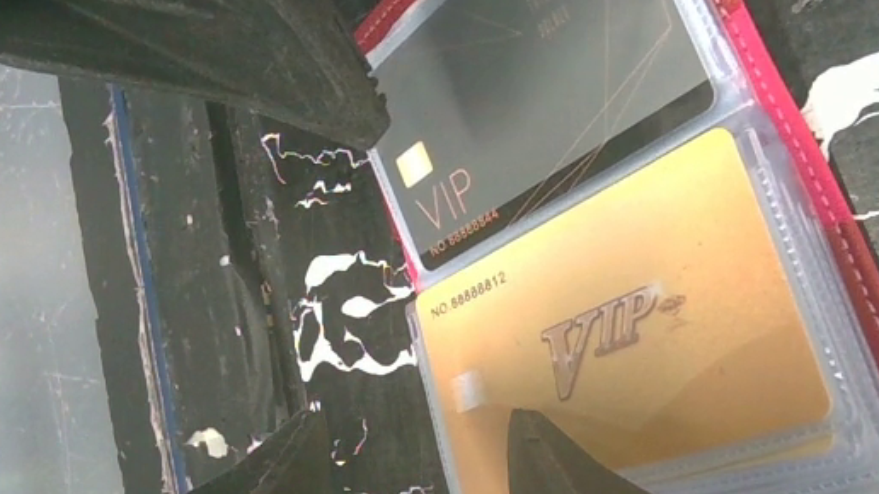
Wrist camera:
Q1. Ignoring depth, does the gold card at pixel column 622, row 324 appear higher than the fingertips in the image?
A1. yes

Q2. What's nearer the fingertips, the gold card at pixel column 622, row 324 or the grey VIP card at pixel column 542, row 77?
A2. gold card

